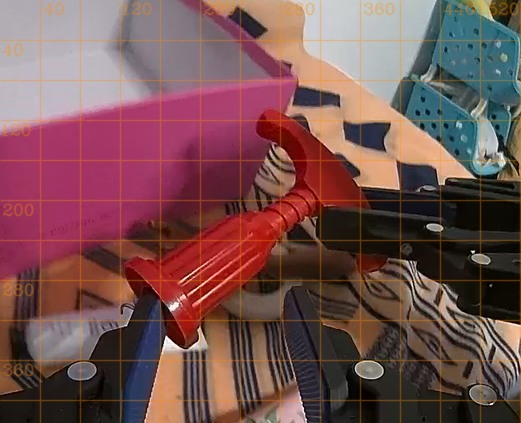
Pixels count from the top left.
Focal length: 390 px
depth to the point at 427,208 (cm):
18
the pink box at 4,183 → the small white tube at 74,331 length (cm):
8
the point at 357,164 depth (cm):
37
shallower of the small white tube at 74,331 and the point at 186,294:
point at 186,294
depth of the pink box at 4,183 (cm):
14
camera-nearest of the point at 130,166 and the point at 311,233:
point at 130,166
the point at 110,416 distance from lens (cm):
7
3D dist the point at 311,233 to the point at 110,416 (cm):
23
